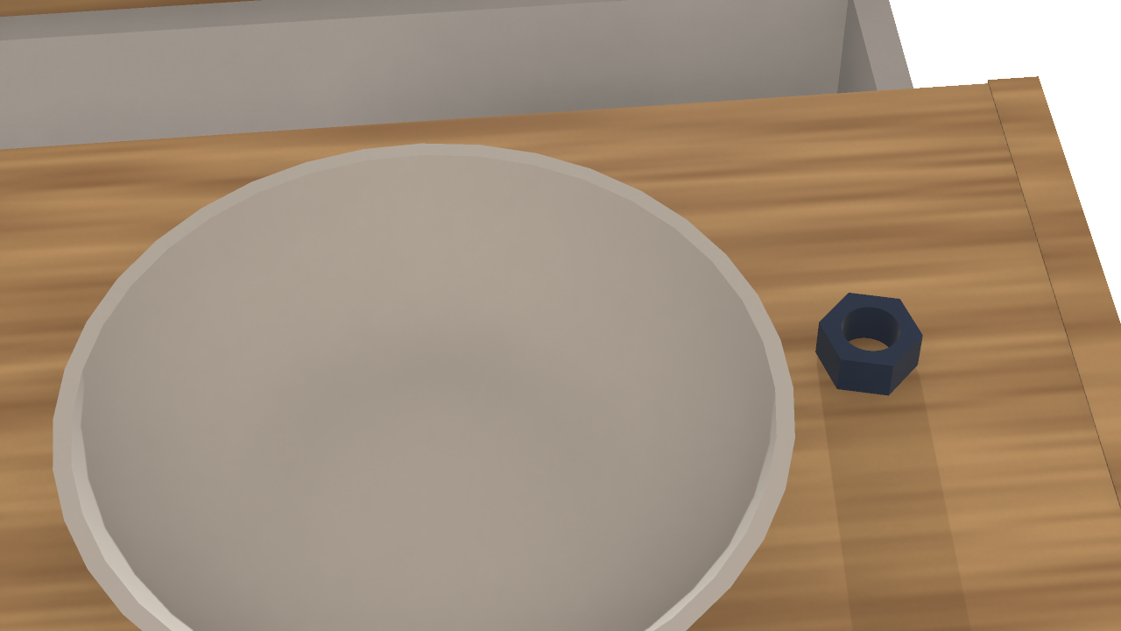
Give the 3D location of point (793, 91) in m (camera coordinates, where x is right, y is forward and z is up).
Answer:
(0.055, 0.549, 0.053)

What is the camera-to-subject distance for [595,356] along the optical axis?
0.41 metres

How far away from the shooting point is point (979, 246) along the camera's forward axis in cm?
43.8

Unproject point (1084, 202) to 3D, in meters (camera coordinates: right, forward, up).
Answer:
(0.239, 1.058, 0.052)

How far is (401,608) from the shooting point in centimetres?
38.0

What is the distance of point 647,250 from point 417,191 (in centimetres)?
4.4

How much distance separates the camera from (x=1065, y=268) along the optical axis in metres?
0.43

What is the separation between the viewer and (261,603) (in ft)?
1.24

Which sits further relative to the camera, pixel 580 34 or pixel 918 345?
pixel 580 34

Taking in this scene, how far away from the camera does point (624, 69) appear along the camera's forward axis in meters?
0.54

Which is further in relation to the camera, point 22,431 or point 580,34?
point 580,34

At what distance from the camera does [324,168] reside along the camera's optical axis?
416 millimetres

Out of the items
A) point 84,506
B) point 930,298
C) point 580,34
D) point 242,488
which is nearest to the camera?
point 84,506

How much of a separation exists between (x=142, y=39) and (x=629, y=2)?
0.11 m

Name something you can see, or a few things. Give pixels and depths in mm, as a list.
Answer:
- nut [871, 324]: 420 mm

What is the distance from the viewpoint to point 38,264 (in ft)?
1.43

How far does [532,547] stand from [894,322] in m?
0.08

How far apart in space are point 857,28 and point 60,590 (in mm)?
229
